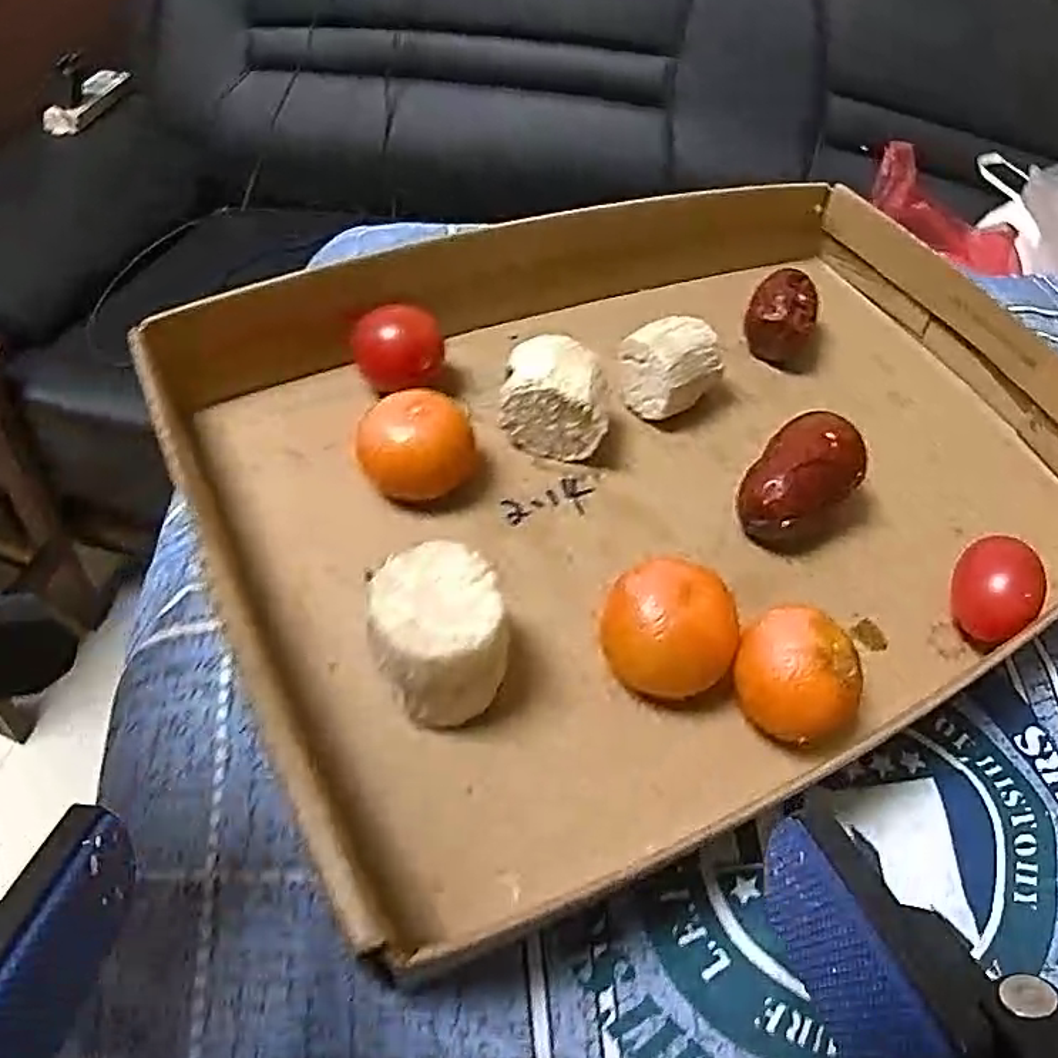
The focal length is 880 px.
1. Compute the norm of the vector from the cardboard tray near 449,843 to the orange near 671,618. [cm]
7.1 cm.
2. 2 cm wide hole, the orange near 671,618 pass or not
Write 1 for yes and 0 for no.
0
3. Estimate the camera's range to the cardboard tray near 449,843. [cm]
18.7 cm.
